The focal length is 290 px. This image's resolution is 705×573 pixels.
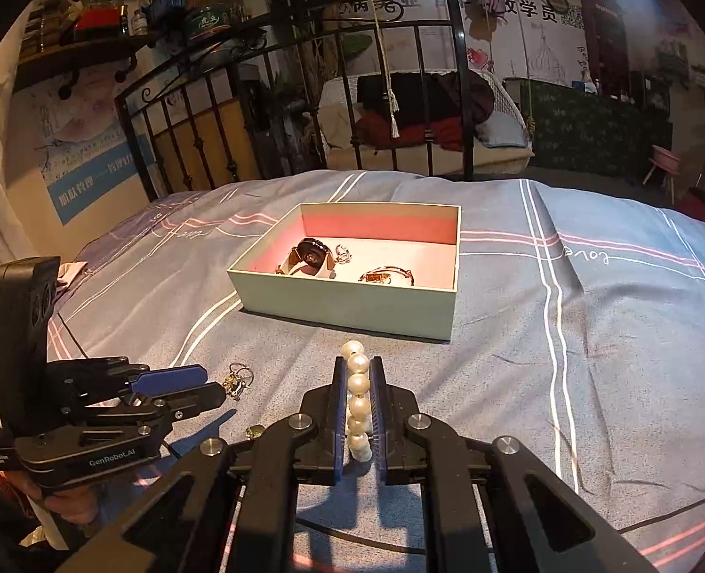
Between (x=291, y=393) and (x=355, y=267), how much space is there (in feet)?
0.523

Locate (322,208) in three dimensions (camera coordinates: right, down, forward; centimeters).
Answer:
(-3.7, -9.5, 34.4)

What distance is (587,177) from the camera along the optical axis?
1627 mm

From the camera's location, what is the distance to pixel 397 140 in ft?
4.015

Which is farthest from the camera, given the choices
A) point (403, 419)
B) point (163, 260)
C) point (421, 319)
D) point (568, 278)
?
point (163, 260)

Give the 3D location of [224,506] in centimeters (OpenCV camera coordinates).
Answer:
(-3.2, 5.4, 5.1)

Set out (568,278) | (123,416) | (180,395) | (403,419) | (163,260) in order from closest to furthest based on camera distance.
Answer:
(403,419)
(123,416)
(180,395)
(568,278)
(163,260)

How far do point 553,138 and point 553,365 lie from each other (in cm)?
236.7

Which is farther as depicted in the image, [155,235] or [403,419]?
[155,235]

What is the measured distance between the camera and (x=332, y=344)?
223 millimetres

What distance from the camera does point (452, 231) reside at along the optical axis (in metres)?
0.305

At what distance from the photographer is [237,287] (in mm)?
257

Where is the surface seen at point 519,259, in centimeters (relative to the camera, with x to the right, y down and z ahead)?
(17.7, -3.0, 27.1)

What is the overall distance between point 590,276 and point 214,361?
0.356 metres

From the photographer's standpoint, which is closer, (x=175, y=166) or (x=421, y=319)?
(x=421, y=319)

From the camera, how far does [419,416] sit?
0.258ft

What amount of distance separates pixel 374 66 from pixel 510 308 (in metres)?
2.481

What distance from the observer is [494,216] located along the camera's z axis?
1.129ft

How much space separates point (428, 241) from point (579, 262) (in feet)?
0.575

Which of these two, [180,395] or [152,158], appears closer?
[180,395]

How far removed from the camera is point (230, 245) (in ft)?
1.241

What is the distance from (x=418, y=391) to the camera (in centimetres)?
17.5

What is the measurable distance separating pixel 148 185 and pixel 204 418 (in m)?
1.235
